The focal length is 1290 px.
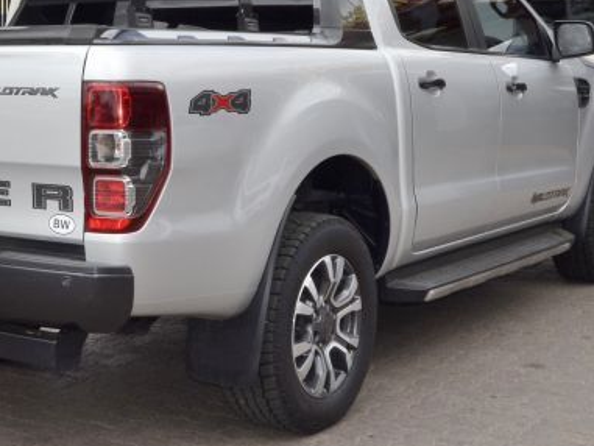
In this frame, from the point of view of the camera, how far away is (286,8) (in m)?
5.41

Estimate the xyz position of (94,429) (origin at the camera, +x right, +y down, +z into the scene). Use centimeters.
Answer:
(-77, 78, 488)

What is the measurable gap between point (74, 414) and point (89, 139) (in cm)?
156

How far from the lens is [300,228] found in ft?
15.3

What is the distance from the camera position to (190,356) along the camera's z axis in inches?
178

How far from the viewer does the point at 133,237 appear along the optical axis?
156 inches

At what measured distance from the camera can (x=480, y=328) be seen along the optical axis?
21.5 ft

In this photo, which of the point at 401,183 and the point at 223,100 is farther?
the point at 401,183

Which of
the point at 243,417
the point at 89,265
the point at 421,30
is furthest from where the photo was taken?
the point at 421,30

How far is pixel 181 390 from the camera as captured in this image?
5403 mm

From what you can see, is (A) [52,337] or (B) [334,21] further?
(B) [334,21]

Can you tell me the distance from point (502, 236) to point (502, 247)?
3.8 inches

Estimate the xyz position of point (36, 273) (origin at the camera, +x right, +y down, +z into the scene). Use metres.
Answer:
(-0.80, 0.16, 3.95)

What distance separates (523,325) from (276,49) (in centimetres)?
262

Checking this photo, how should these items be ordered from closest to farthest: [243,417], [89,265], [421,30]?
[89,265], [243,417], [421,30]

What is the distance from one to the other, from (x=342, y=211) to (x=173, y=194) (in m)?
1.39

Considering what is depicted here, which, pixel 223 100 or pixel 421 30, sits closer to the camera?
pixel 223 100

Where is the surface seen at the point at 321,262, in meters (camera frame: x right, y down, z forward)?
(0.09, 0.14, 4.76)

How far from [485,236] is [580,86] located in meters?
1.39

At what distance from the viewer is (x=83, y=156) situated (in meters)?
3.91

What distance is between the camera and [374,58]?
5.16 m

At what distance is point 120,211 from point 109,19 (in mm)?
2171

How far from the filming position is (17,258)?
4004 mm
